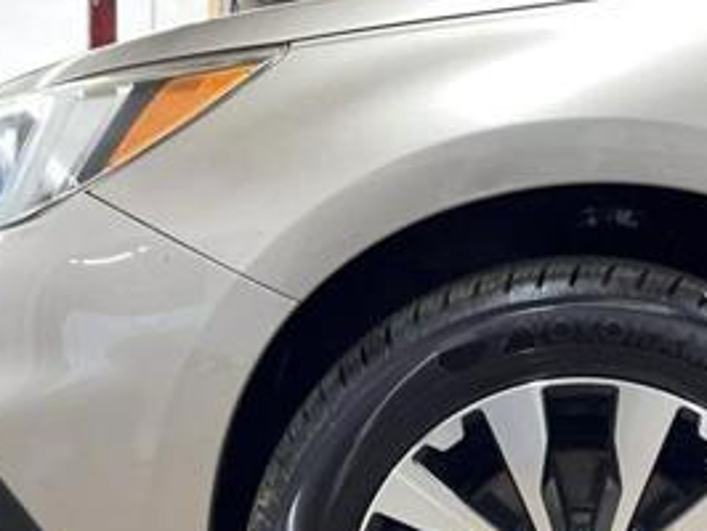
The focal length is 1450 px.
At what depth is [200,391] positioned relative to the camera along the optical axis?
1609mm

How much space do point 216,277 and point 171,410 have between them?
15 centimetres

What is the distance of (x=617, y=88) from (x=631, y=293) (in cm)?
22

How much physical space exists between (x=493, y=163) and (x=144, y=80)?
438 millimetres

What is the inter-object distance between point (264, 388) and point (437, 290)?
24 cm

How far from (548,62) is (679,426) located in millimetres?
423

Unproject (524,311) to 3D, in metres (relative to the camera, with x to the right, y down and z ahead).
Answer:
(0.19, 0.05, 1.57)

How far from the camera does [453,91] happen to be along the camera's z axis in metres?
1.59

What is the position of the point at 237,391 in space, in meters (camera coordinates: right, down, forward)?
(-0.12, 0.14, 1.61)

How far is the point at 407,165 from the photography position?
1576 millimetres

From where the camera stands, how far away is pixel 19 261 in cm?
168

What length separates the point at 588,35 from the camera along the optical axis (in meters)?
1.58

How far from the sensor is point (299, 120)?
5.34ft

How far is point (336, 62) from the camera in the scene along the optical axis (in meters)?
1.65

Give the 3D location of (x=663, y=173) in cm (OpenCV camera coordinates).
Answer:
(33, -10, 153)

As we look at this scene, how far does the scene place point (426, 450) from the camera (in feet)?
5.23

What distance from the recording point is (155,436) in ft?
5.32

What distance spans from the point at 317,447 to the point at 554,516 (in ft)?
0.89
